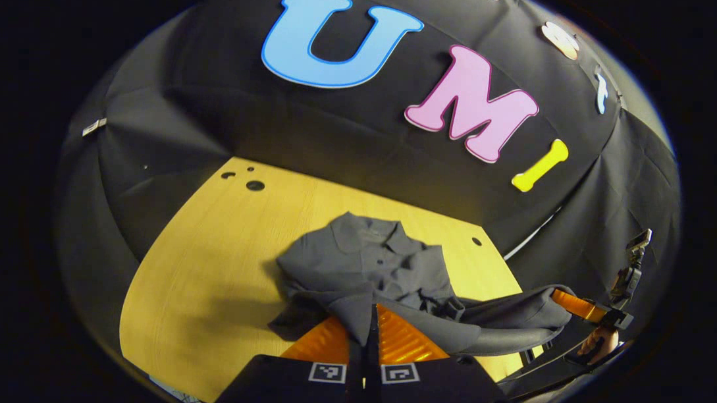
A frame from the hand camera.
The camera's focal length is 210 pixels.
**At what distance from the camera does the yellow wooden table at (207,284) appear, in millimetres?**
Approximately 283 millimetres

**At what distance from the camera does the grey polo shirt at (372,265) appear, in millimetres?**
Approximately 471 millimetres

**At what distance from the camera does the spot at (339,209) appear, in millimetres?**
Approximately 615 millimetres

